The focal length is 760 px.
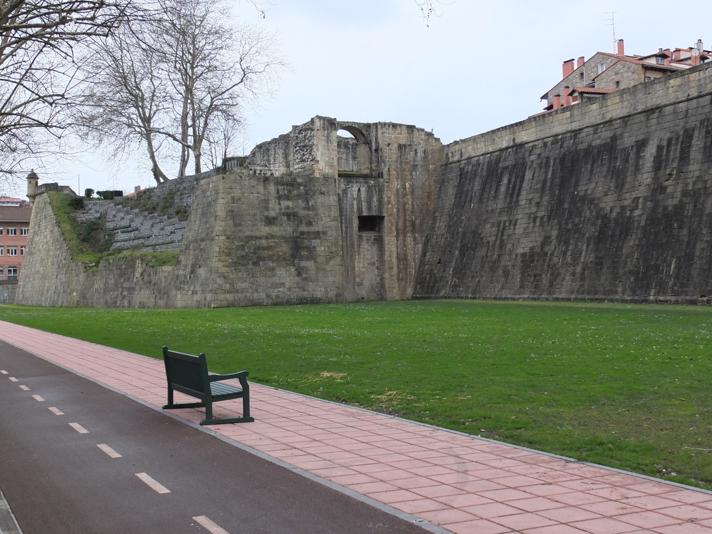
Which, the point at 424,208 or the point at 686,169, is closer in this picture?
the point at 686,169

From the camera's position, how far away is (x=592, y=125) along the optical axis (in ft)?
84.2

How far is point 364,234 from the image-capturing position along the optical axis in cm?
3387

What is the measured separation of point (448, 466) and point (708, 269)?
1597 cm

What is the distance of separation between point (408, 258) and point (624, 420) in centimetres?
2676

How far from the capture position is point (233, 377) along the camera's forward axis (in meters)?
8.56

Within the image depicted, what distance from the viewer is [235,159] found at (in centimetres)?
3528

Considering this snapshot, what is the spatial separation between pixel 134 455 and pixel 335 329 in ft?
38.6

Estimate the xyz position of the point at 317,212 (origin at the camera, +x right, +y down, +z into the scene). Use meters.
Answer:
(-1.64, -2.37, 32.75)

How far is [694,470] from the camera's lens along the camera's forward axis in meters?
5.87

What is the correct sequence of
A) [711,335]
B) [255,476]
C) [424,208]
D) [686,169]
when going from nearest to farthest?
[255,476] → [711,335] → [686,169] → [424,208]

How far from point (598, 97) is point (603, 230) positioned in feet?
17.2

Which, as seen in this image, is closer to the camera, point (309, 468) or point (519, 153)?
point (309, 468)

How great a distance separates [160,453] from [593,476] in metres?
3.85

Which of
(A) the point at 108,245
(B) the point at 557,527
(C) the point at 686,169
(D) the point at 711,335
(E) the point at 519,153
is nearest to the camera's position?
(B) the point at 557,527

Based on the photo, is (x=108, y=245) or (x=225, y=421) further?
(x=108, y=245)

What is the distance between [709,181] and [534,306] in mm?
6196

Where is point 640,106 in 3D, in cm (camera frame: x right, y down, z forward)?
(894, -505, 2371)

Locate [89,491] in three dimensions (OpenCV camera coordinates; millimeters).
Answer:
(-2058, 1734, 5884)

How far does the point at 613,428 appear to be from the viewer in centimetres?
734

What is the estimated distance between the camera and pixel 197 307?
31041 millimetres

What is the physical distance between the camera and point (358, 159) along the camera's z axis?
35.7m

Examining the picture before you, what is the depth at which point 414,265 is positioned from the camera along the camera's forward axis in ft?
113
